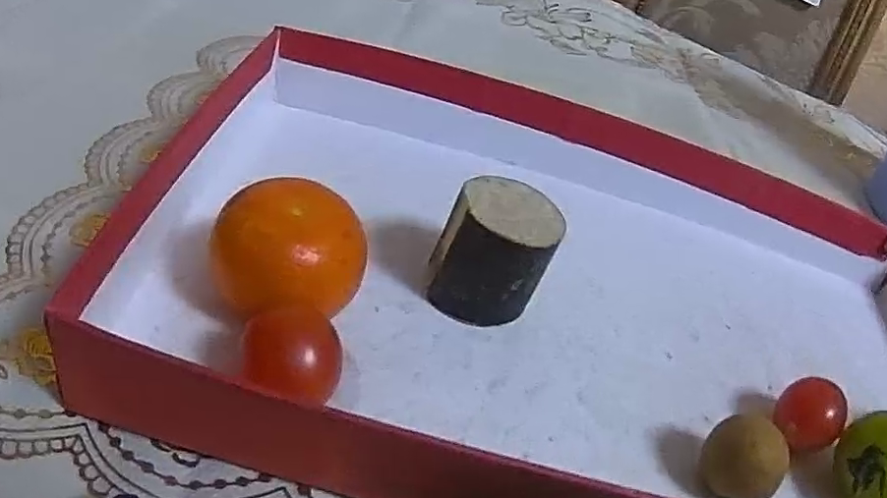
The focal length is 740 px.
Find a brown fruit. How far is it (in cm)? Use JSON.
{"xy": [743, 460], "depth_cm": 18.0}
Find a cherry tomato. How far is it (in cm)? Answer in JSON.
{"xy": [810, 413], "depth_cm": 20.4}
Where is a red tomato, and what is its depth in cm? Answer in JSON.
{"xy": [291, 354], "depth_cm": 16.8}
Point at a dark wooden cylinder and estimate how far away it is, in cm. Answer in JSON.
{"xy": [496, 263], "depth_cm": 20.5}
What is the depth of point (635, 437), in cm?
20.4
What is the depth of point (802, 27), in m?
0.786
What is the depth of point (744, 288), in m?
0.275
